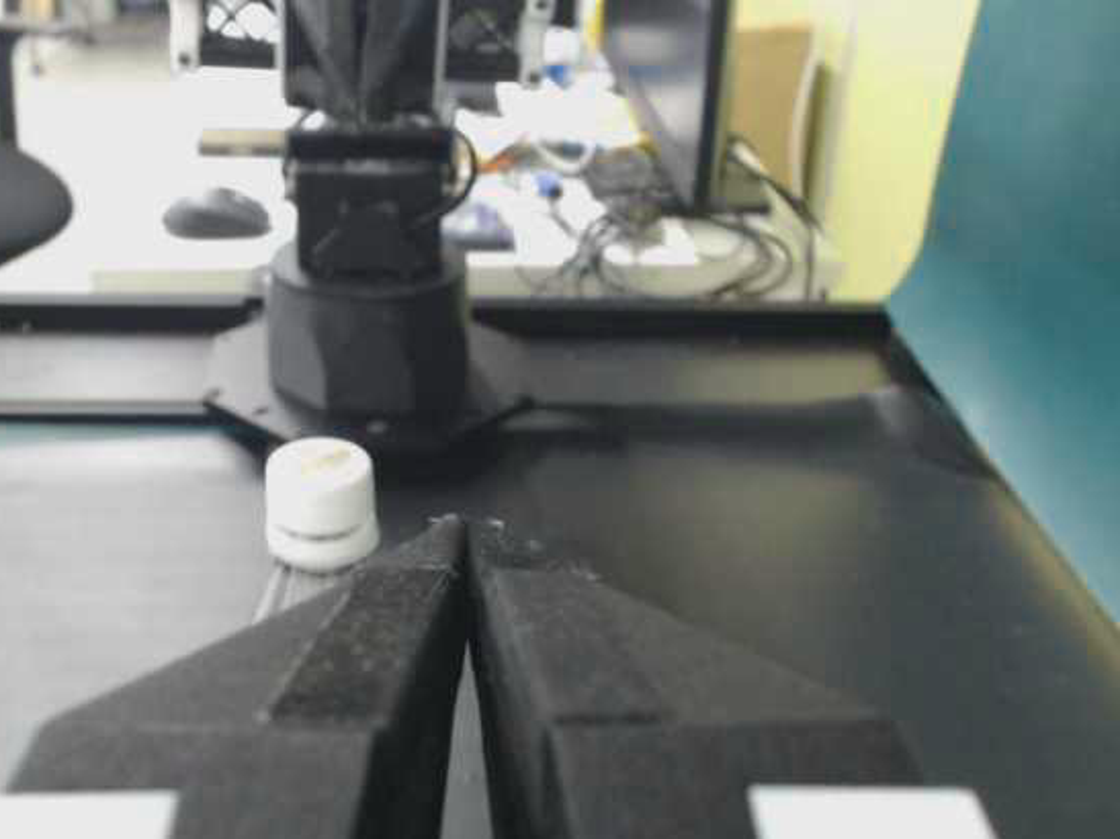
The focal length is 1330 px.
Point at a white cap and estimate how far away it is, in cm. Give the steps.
Pixel: (322, 520)
Endpoints: (322, 438), (322, 571)
Apparent size = 571 - 438 = 133 px
Physical size ≈ 4.0 cm
Distance from the camera = focal length × physical size / apparent size = 1330 × 4.0 / 133 = 40.0 cm
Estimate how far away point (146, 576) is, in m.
0.705
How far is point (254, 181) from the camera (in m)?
1.426
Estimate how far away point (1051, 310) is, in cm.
74.0
